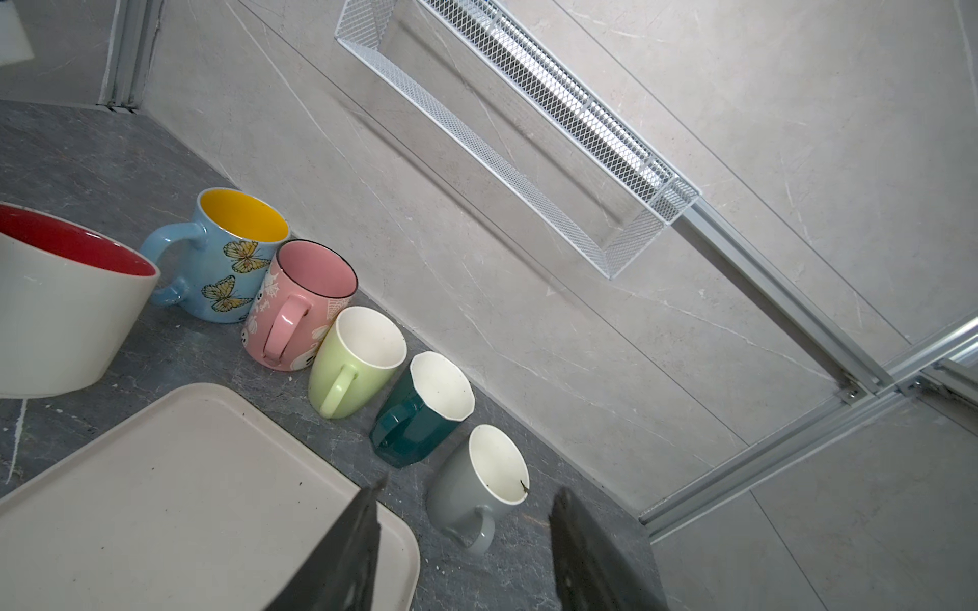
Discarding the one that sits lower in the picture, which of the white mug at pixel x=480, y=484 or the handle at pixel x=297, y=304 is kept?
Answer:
the handle
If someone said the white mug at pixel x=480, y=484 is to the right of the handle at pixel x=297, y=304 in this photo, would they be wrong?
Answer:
no
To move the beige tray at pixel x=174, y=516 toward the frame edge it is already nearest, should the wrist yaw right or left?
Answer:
right
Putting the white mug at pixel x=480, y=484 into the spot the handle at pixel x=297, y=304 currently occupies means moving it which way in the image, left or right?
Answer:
left
